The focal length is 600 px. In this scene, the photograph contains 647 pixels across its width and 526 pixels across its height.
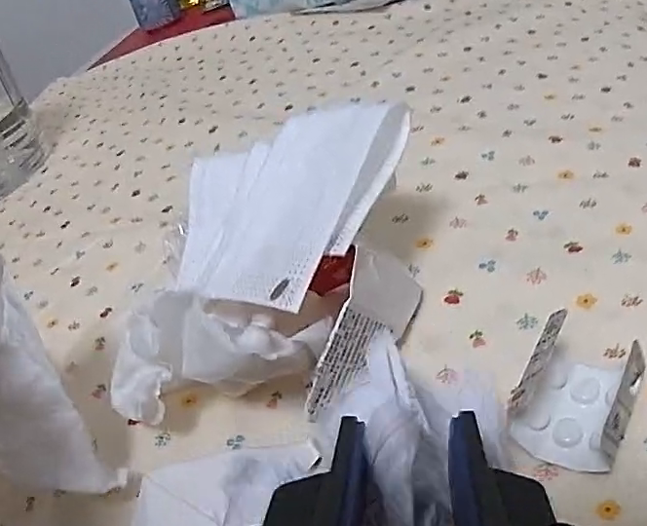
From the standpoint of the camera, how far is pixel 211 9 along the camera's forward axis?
777mm

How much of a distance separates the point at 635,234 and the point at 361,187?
12.3cm

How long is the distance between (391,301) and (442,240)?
58mm

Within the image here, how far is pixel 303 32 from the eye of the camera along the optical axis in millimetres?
554

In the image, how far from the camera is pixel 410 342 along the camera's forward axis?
227 mm

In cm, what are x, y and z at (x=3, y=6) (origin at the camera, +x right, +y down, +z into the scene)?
(-77.3, -59.9, 117.6)

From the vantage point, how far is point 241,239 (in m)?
0.233

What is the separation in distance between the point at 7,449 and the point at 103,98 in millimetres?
476

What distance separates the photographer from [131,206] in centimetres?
37.8

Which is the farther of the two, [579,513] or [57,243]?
[57,243]

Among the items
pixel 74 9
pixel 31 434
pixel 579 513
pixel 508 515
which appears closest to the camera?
pixel 508 515

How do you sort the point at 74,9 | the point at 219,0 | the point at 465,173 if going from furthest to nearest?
the point at 74,9, the point at 219,0, the point at 465,173

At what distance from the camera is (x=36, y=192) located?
0.456 meters

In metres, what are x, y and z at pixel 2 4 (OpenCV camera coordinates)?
(-0.776, -0.603, 1.175)

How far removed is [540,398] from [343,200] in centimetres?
9.6

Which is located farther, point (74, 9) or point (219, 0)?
point (74, 9)

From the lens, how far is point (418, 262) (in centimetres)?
25.9

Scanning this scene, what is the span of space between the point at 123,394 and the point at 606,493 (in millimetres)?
169

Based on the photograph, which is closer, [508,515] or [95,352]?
[508,515]

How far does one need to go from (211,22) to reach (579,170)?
0.582 metres

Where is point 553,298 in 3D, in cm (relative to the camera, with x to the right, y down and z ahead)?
(9.0, 1.4, 22.1)

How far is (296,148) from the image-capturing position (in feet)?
0.792

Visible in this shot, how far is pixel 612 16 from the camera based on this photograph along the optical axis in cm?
42.7
